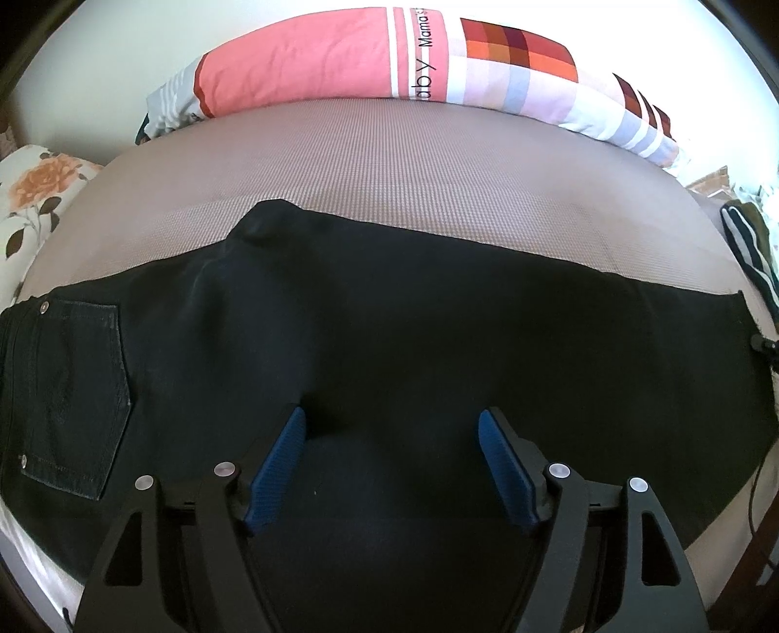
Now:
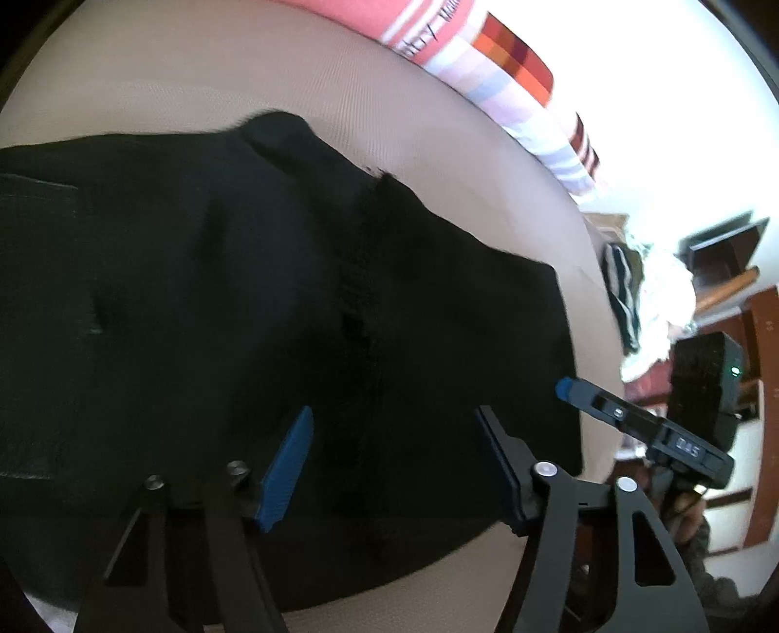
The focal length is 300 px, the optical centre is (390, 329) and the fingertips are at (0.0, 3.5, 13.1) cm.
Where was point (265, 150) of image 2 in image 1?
[255, 238]
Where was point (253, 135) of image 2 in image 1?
[245, 229]
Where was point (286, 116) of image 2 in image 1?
[270, 202]
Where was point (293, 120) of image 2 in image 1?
[281, 202]
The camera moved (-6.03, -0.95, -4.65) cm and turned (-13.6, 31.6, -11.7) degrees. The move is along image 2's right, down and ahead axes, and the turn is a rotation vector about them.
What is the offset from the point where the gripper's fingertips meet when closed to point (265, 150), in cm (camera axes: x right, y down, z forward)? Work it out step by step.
Same point in image 1: (255, 238)
Lens distortion: large, but it mostly cancels out here
Without the rotation = (255, 238) rotated by (13.6, -31.6, 11.7) degrees = (-55, -22)
Disparity in x = -55 − 265 = -320 px
Pixels from centre = -55 − 390 = -445 px
Depth = (focal length × move right − pixels from centre × move ahead) ÷ disparity = (300 × (-6.03) − (-445) × (-4.65)) ÷ (-320) = (-1809 − 2069.25) ÷ (-320) = -3878.25 ÷ (-320) = 12.1 cm
Right of the camera ≈ -6.3 cm
Down from the camera ≈ -9.0 cm
From the fingertips = (right, down, depth) − fingertips = (-6.3, -9.0, 12.1) − (0.0, 3.5, 13.1) = (-6.3, -12.5, -1.0) cm
Is that point where the fingertips would close? no
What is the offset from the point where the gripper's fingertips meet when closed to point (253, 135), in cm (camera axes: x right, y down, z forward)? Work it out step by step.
Same point in image 1: (245, 229)
Lens distortion: large, but it mostly cancels out here
Without the rotation = (245, 229) rotated by (13.6, -31.6, 11.7) degrees = (-87, -57)
Disparity in x = -87 − 253 = -340 px
Pixels from centre = -87 − 390 = -477 px
Depth = (focal length × move right − pixels from centre × move ahead) ÷ disparity = (300 × (-6.03) − (-477) × (-4.65)) ÷ (-340) = (-1809 − 2218.05) ÷ (-340) = -4027.05 ÷ (-340) = 11.8 cm
Right of the camera ≈ -7.0 cm
Down from the camera ≈ -9.9 cm
From the fingertips = (right, down, depth) − fingertips = (-7.0, -9.9, 11.8) − (0.0, 3.5, 13.1) = (-7.0, -13.4, -1.3) cm
Is that point where the fingertips would close? no
